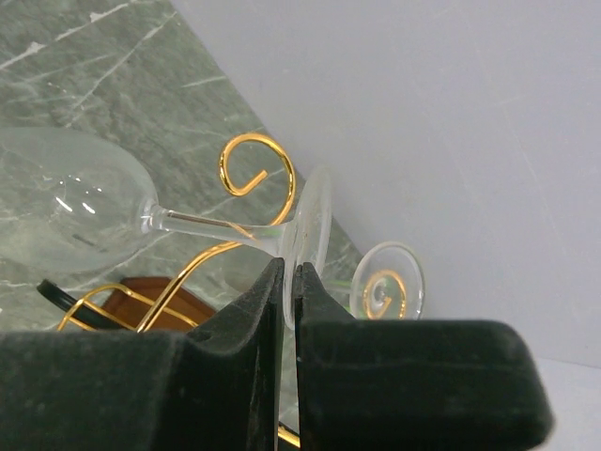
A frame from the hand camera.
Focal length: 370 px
Please tell me the depth of the spot at (123,285) as seen from the camera. I need it in inches.
Answer: approximately 15.1 inches
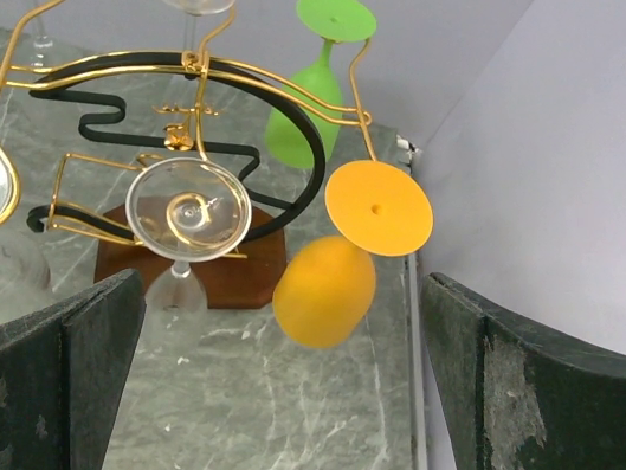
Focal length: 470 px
Please tell me the depth of the spot at (602,358) as seen from the camera. I need it in inches.
Answer: approximately 3.2 inches
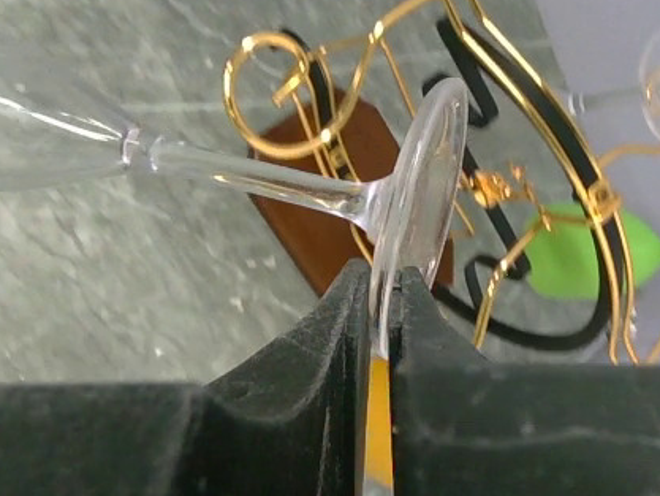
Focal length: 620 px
Please tell me the depth of the spot at (654,495) as seen from the camera. I need it in inches.
Answer: approximately 1.2 inches
